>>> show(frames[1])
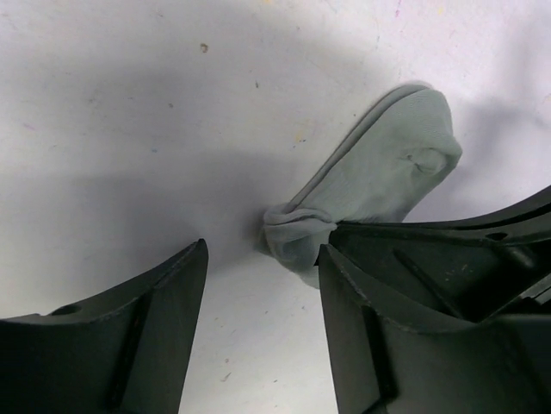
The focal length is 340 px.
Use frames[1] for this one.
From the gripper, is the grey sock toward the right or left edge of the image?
Right
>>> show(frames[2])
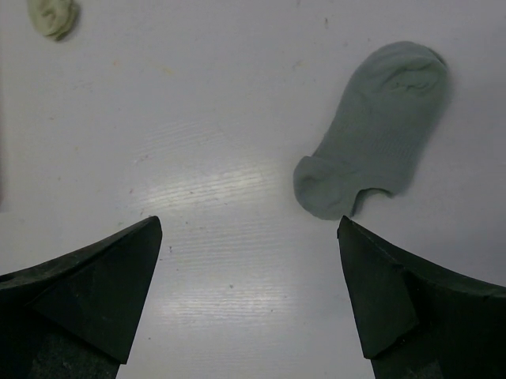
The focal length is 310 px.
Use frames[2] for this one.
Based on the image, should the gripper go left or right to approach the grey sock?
Right
